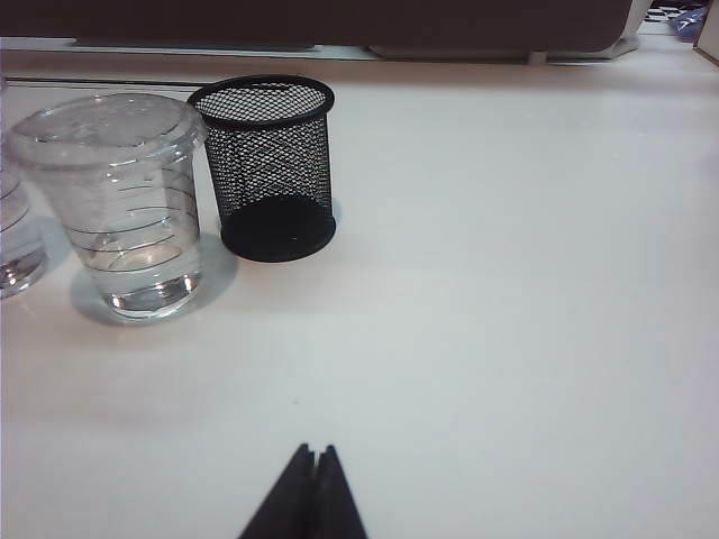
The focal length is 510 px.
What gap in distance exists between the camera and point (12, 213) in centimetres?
30.2

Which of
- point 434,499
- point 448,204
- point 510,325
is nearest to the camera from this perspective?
point 434,499

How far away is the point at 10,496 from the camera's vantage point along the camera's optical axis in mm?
217

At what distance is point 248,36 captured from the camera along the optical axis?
2.359 ft

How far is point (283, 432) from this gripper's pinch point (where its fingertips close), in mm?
156

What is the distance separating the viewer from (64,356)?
0.28 meters

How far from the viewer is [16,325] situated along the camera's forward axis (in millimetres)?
299

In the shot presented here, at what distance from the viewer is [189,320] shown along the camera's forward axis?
0.30 metres

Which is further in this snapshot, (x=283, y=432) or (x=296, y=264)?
(x=296, y=264)

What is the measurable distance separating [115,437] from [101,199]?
0.11 metres

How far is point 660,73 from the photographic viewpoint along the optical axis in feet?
2.23

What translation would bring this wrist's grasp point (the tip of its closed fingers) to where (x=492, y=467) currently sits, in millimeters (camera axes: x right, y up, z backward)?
(66, -52, -134)

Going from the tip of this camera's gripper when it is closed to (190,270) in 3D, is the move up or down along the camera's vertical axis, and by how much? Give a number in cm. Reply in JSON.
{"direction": "up", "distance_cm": 3.6}

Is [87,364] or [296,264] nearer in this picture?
[87,364]

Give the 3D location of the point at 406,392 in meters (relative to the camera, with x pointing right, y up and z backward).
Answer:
(0.021, -0.064, -0.262)

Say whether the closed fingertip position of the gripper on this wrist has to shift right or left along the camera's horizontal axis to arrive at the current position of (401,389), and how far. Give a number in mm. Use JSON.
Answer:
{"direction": "right", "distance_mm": 27}

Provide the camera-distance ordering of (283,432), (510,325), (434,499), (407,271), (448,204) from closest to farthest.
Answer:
(434,499)
(283,432)
(510,325)
(407,271)
(448,204)

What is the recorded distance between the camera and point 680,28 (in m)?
0.81

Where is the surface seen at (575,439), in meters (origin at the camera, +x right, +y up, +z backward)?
(0.098, -0.081, -0.241)

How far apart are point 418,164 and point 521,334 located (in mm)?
221

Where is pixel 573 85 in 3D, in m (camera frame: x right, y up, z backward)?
(0.259, 0.227, -0.641)

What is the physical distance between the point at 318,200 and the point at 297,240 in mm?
32

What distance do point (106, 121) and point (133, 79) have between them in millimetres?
444

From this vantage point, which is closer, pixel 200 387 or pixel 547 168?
pixel 200 387

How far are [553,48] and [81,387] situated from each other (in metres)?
0.69

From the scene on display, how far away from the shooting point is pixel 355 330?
0.30 meters

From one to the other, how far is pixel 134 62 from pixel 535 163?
562 mm
